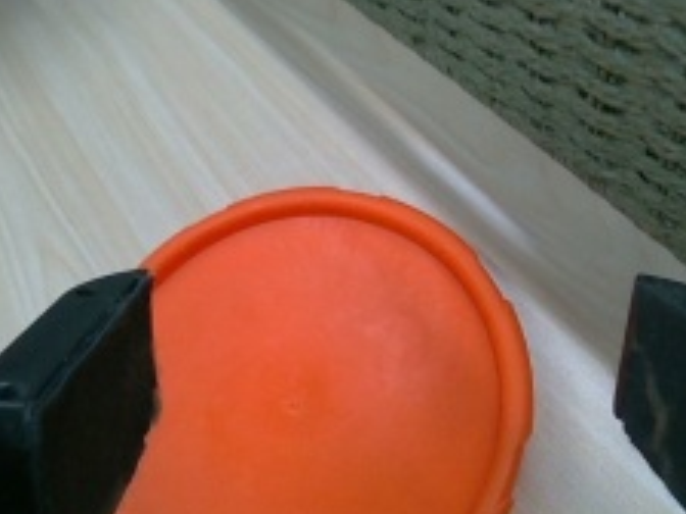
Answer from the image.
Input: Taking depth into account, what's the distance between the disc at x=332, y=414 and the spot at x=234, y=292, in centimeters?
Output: Looks like 5.6 cm.
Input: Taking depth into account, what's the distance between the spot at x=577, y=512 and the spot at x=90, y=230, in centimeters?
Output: Looks like 21.5 cm.
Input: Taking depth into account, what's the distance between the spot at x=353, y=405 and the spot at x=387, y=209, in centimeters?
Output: Looks like 6.5 cm.
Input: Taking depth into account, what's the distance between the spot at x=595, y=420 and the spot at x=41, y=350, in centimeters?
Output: Looks like 16.8 cm.
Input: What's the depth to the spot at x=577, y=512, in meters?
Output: Approximately 0.186 m.
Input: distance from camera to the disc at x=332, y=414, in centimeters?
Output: 20.6 cm from the camera.
